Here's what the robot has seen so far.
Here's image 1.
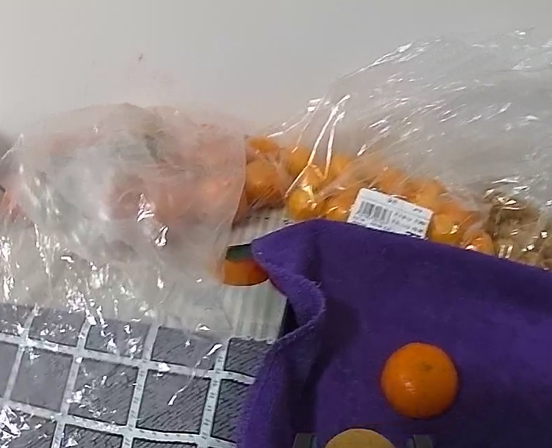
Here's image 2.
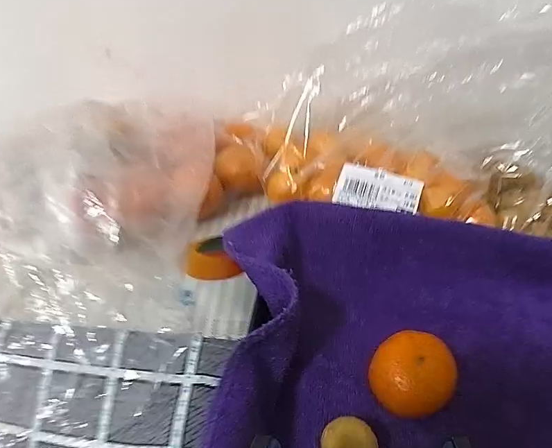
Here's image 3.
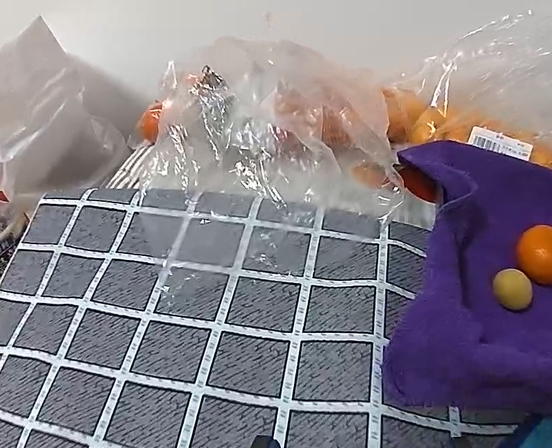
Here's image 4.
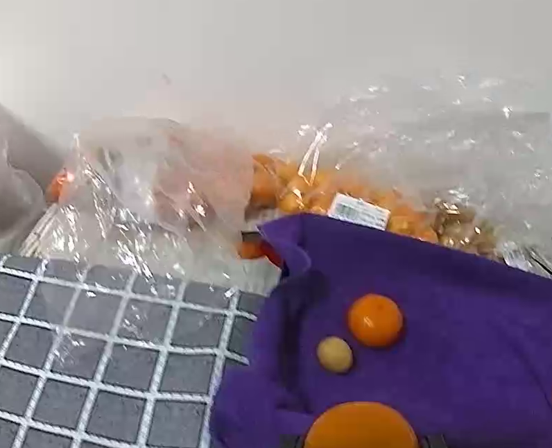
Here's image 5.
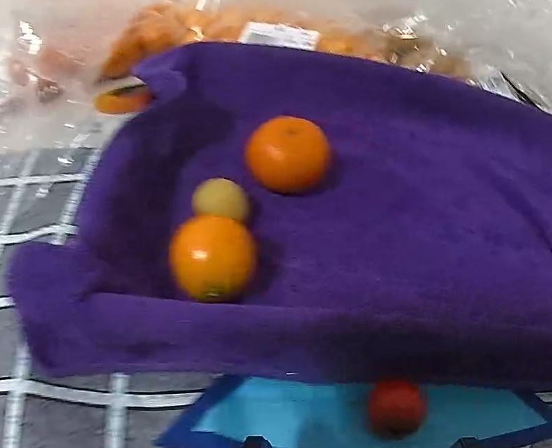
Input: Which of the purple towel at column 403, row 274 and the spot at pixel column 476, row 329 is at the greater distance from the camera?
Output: purple towel at column 403, row 274
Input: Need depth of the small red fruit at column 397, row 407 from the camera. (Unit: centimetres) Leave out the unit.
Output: 13.2
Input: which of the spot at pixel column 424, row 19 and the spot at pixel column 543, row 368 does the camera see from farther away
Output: spot at pixel column 424, row 19
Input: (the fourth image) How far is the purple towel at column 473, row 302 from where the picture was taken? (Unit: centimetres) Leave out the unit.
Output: 37.1
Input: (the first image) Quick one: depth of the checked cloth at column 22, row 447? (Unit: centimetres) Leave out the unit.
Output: 18.2
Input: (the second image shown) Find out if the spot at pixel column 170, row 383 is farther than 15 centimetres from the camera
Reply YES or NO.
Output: YES
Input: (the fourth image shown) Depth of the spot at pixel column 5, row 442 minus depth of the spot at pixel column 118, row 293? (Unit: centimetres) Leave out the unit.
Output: -10.8
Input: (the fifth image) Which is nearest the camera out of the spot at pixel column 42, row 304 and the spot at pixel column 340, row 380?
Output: spot at pixel column 42, row 304
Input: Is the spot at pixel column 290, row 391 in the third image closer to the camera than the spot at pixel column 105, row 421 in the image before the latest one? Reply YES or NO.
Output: YES
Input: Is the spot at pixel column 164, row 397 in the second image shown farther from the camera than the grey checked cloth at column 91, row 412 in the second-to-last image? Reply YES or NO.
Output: NO
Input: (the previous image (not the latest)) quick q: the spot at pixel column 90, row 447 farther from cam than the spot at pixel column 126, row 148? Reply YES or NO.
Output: NO
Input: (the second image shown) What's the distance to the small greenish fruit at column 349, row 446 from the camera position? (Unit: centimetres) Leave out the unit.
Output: 15.4
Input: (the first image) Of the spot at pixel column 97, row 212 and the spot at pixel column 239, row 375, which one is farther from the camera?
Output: spot at pixel column 97, row 212
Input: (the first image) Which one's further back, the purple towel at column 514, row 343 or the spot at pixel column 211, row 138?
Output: spot at pixel column 211, row 138
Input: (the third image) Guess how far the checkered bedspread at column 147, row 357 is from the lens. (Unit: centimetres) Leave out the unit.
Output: 20.8
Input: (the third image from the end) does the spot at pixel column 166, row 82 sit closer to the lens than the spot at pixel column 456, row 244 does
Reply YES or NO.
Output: NO
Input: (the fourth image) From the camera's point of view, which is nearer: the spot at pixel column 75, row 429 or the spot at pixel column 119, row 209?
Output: spot at pixel column 75, row 429
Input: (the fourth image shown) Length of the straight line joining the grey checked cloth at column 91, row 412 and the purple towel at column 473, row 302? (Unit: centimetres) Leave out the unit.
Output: 34.1
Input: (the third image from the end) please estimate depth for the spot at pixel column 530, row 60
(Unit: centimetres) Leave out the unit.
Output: 34.5
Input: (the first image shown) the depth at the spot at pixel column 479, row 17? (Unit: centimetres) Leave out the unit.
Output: 30.8
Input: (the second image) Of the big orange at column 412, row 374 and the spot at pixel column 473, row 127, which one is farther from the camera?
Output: spot at pixel column 473, row 127
